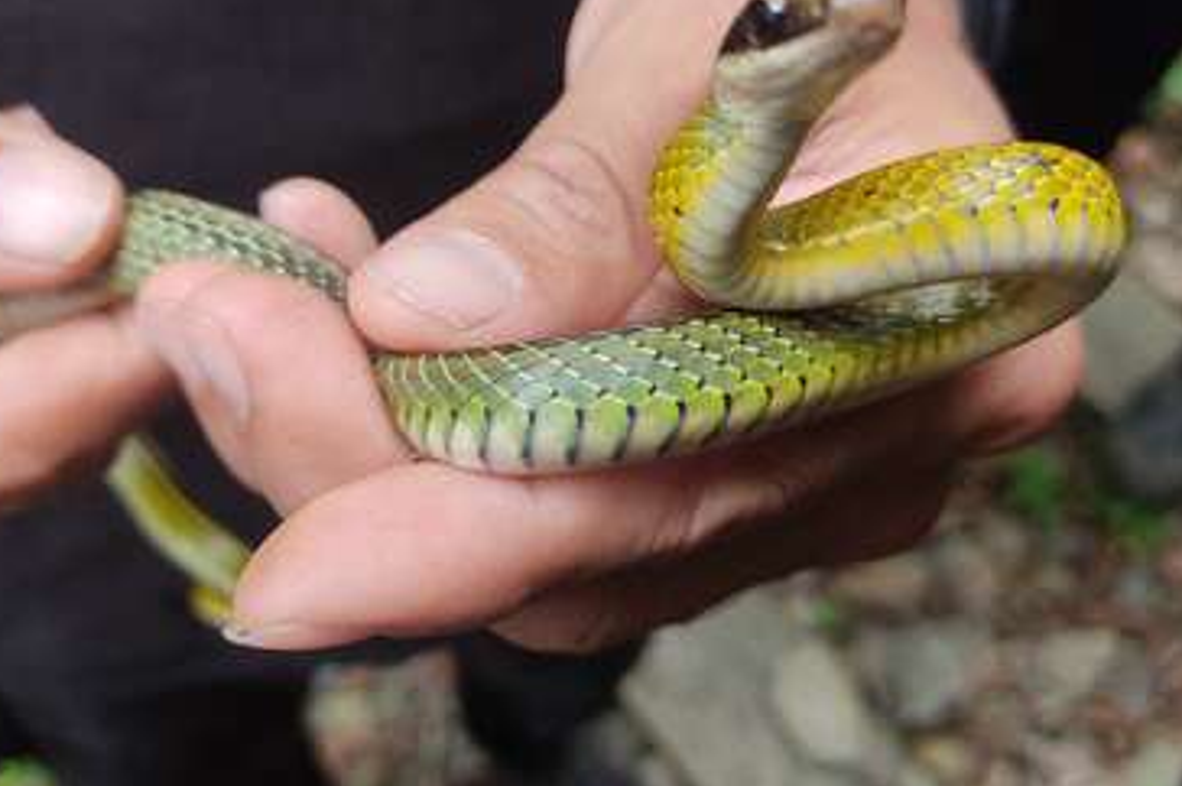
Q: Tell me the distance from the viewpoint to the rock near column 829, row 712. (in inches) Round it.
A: 51 in
